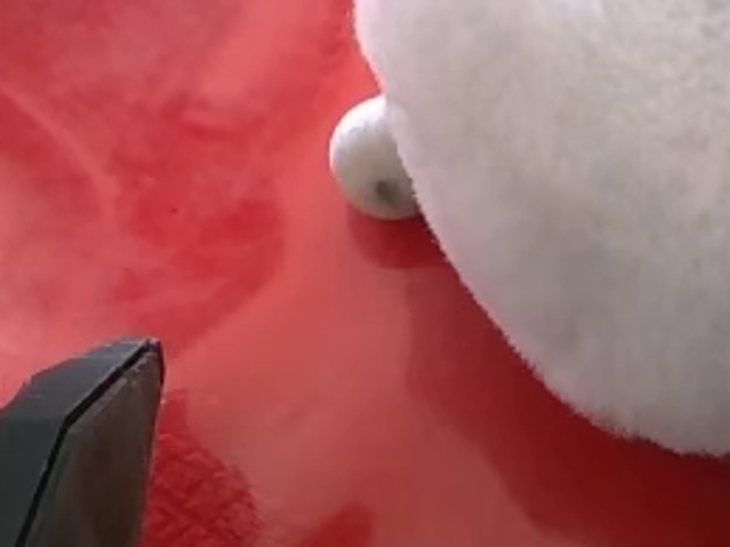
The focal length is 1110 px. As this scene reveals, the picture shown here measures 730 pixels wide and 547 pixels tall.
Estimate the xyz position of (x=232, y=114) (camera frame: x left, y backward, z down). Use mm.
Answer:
(19, -158, -22)

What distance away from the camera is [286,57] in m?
0.162

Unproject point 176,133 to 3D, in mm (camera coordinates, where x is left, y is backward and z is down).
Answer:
(26, -156, -19)

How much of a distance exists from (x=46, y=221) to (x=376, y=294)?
45mm

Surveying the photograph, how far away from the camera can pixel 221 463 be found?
0.464 feet

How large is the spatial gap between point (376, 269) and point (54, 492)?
0.068 m

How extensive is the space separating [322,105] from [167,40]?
2.5 cm

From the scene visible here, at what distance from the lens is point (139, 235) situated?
149 mm

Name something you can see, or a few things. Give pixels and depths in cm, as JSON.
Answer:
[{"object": "pouch", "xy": [240, 286], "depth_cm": 14.8}]

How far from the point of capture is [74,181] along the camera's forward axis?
0.152m

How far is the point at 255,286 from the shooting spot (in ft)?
0.484

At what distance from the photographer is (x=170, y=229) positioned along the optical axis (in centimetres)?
14.9

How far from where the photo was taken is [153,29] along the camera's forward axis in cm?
16.4

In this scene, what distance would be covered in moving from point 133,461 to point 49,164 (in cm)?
5.9

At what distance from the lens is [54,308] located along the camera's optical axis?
0.144 meters
